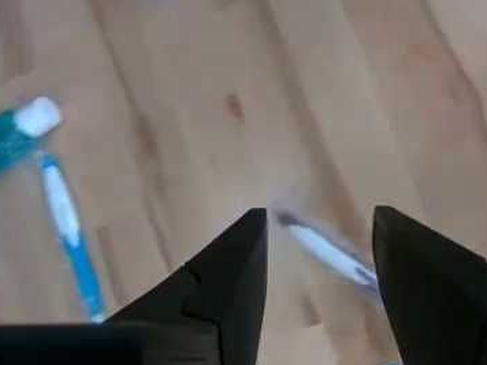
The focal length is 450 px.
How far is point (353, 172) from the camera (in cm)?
29.2
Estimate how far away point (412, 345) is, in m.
0.09
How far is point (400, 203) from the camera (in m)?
0.29
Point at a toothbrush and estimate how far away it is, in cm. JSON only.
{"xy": [64, 215], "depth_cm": 31.5}
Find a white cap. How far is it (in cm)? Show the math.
Location: (37, 116)
Endpoints: (29, 102), (46, 132)
Span in the image = √((46 − 29)² + (132 − 102)²) = 34 px
Physical span ≈ 2.3 cm
Depth = focal length × physical span ÷ span in the image = 450 × 2.3 ÷ 34 = 30.4 cm
